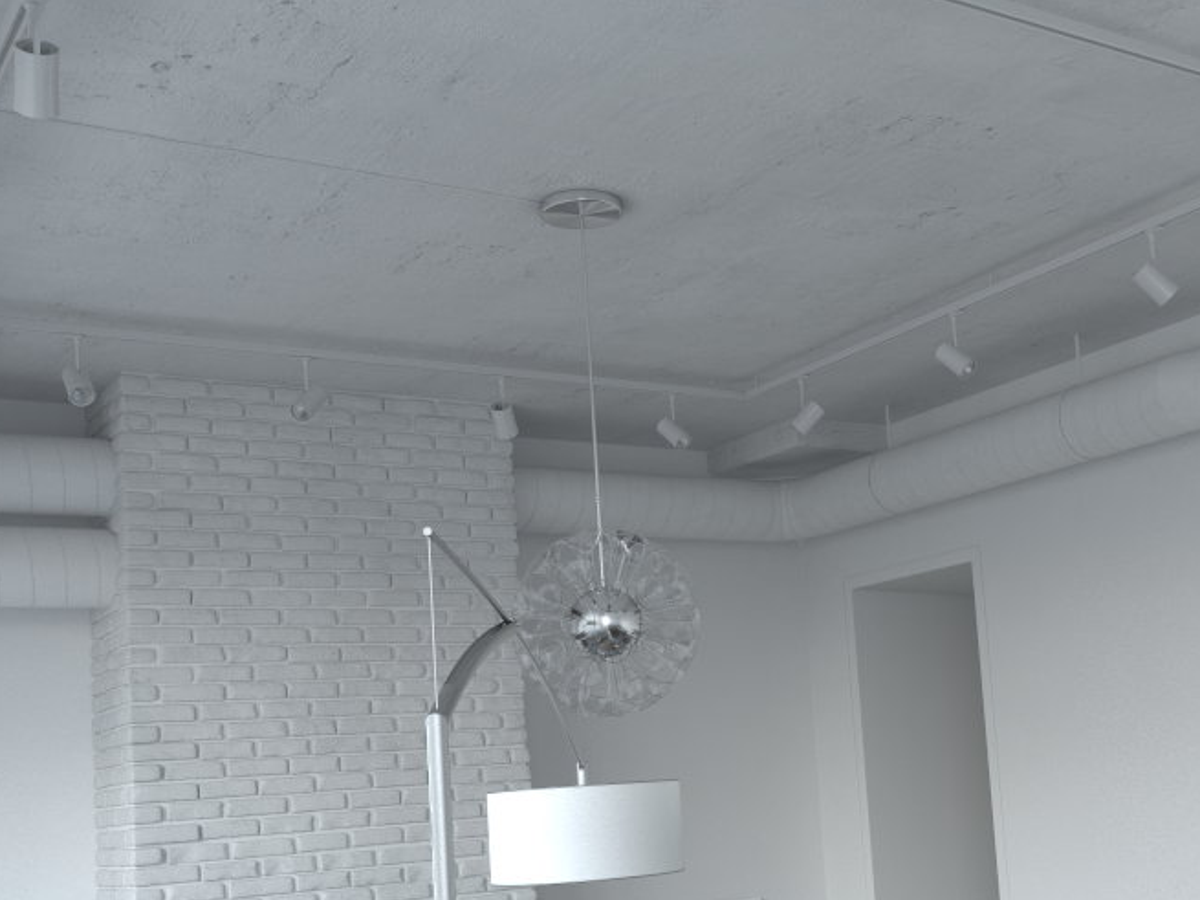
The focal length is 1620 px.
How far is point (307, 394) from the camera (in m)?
5.97
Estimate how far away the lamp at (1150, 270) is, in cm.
525.2
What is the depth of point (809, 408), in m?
6.77
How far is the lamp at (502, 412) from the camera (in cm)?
647.2
